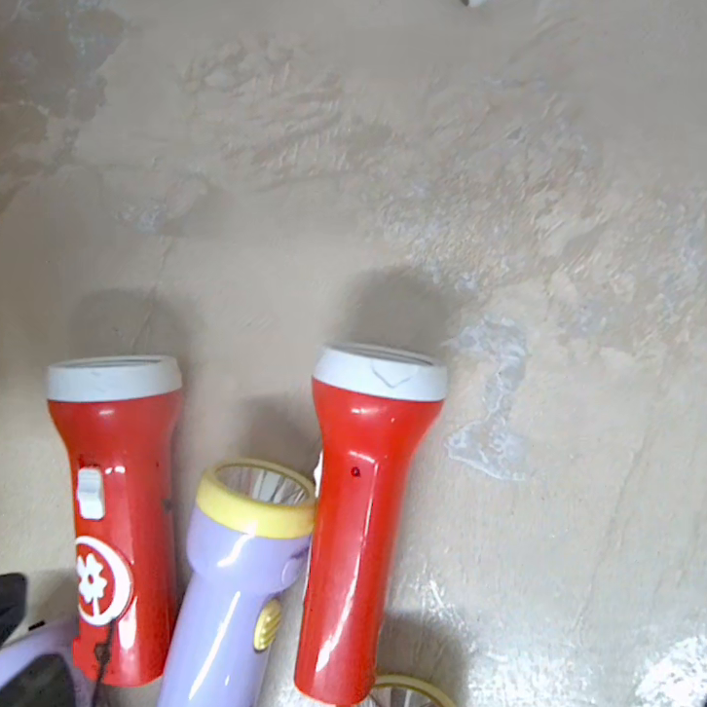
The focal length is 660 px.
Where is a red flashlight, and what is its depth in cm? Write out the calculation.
Pixel: (112, 397)
Endpoints: (114, 357), (114, 685)
Span in pixels = 685 - 357 = 328 px
Physical span ≈ 12.4 cm
Depth = focal length * physical span / span in pixels = 660 * 12.4 / 328 = 25.0 cm
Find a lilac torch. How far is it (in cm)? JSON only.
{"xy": [255, 502], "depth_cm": 23.4}
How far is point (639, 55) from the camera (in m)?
0.250
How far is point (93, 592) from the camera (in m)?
0.257
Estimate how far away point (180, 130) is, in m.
0.283
